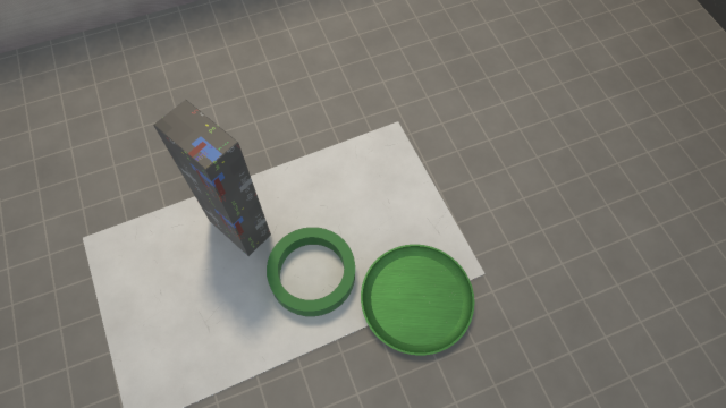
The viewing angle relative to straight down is 26 deg.
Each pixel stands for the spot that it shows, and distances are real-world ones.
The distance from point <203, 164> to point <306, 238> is 20.3 cm.
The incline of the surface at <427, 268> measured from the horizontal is 0 deg.
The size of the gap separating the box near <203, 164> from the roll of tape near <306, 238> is 2.2 cm.
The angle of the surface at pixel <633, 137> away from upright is 90 deg.
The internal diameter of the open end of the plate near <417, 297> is 12.6 cm.
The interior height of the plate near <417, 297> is 0.7 cm.
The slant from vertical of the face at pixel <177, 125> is 90 deg.
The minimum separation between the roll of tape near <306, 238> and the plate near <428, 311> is 1.0 cm.
